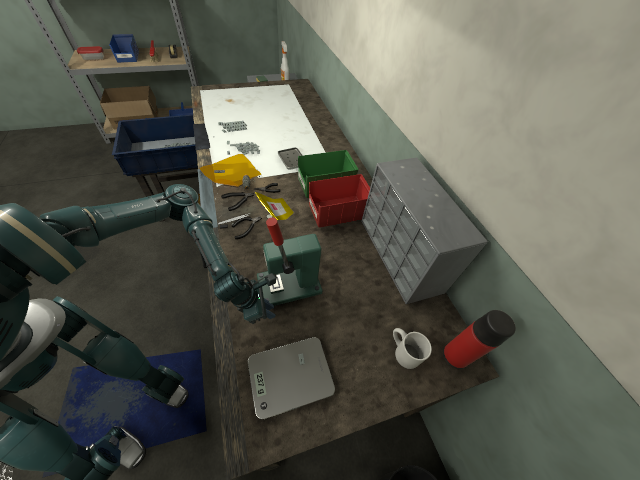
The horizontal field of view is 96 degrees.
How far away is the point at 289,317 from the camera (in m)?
0.940

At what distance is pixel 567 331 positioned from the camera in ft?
2.177

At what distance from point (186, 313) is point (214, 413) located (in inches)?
22.72

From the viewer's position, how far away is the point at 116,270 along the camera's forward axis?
6.056 feet

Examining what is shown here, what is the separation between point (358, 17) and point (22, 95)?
9.983 feet

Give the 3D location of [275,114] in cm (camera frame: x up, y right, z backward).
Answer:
(75.3, -26.7, -173.3)

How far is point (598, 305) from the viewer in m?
0.595

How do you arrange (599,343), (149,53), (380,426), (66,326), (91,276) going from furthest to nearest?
(149,53), (91,276), (380,426), (66,326), (599,343)

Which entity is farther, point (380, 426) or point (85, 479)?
point (380, 426)

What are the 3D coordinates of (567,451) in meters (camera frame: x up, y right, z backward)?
(-0.529, 0.619, -0.722)

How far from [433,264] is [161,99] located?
3.160 m

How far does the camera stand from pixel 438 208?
87.4 centimetres

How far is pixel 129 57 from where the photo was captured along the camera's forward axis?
229.0cm

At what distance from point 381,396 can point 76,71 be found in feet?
9.821

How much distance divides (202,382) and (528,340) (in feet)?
4.689

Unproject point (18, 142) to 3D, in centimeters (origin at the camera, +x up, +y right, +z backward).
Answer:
(87.2, -269.7, -258.3)

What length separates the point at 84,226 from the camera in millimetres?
632

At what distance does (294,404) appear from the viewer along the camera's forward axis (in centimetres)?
77.0

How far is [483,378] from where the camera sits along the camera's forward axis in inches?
33.92

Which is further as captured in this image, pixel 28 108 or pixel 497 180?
pixel 28 108

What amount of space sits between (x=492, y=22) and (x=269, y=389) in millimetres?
1086

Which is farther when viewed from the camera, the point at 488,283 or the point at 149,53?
the point at 149,53

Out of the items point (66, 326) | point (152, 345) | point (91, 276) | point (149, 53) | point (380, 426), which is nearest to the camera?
point (66, 326)
